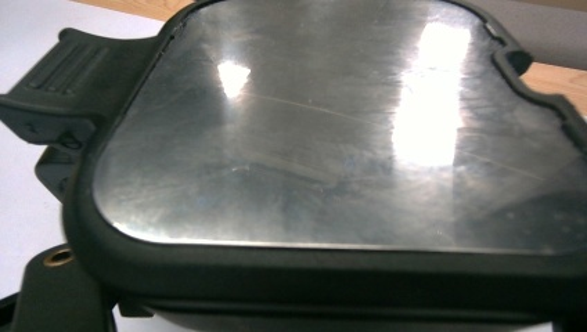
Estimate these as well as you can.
### Which of the two, the spot at x=31, y=161 or the spot at x=101, y=20, is further from the camera?
the spot at x=101, y=20

### Is the spot at x=112, y=14 or the spot at x=39, y=186 the nearer one?
the spot at x=39, y=186

### Would you say the spot at x=21, y=208 sits under 0.3 m away from the camera?
yes

### What is the true 3D distance from the spot at x=21, y=208 to the spot at x=101, y=20?
0.19 m

